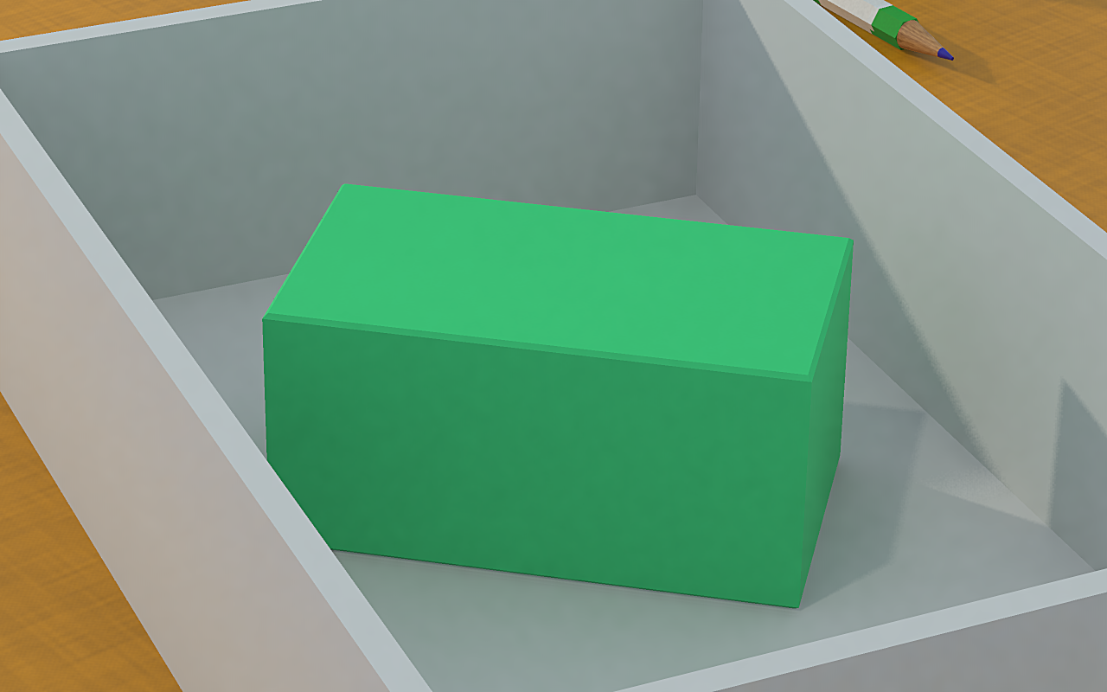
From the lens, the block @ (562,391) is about 0.708 meters away.
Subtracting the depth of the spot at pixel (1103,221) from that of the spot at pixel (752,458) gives -0.182 meters.
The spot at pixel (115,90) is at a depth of 0.808 meters.
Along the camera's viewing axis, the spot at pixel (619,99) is 0.868 meters out.
